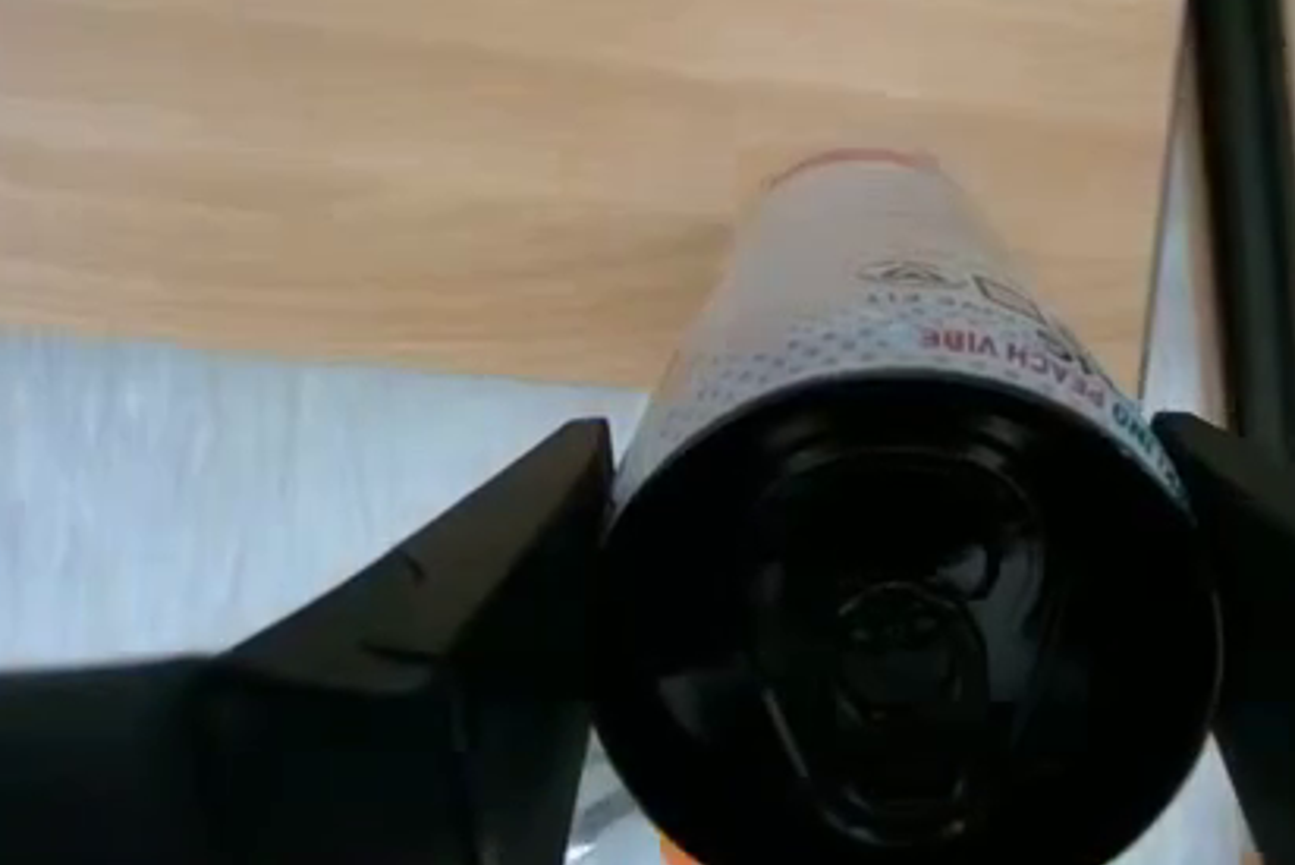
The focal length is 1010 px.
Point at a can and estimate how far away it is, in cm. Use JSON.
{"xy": [906, 655], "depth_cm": 8.4}
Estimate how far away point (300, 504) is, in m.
0.305
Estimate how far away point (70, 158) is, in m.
0.253
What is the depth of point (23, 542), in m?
0.301
